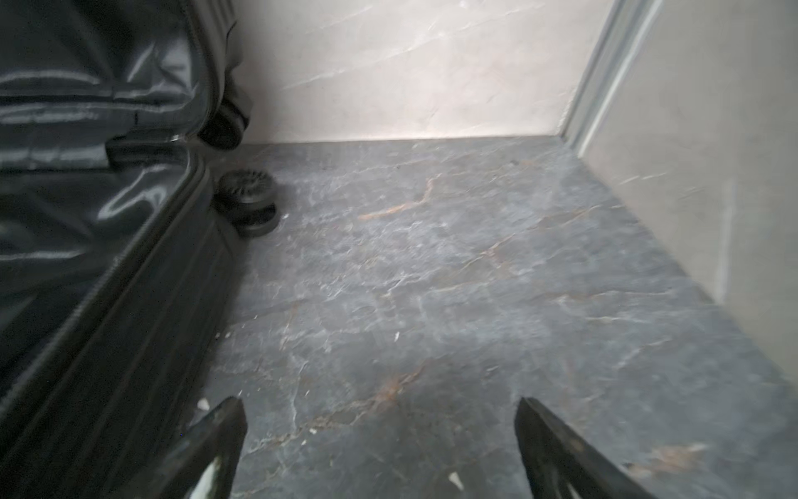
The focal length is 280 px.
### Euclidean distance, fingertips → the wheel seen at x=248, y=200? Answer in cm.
22.2 cm

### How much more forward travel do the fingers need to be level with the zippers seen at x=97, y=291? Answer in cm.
3.7 cm

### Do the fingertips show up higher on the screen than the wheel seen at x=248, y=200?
No

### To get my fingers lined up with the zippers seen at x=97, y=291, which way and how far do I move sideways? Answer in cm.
Left: 12.6 cm

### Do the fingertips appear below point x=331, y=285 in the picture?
Yes

